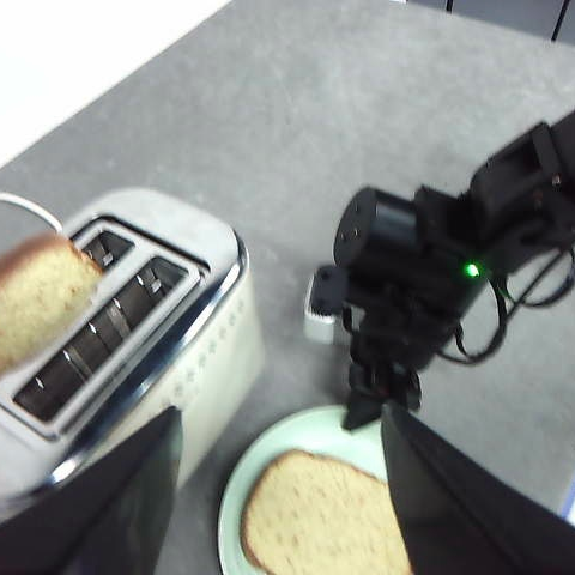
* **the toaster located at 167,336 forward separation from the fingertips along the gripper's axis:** 9.0 inches.
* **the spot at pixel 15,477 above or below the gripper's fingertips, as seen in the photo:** Below.
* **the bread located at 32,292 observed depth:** 14.7 inches.
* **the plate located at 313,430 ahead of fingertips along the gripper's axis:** 12.9 inches.
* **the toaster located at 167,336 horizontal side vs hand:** Left.
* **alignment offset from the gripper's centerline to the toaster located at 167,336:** 3.1 inches to the left and 3.5 inches down.
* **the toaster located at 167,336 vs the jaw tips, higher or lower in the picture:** Higher.
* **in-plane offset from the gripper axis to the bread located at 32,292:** 6.8 inches to the left and 2.5 inches down.
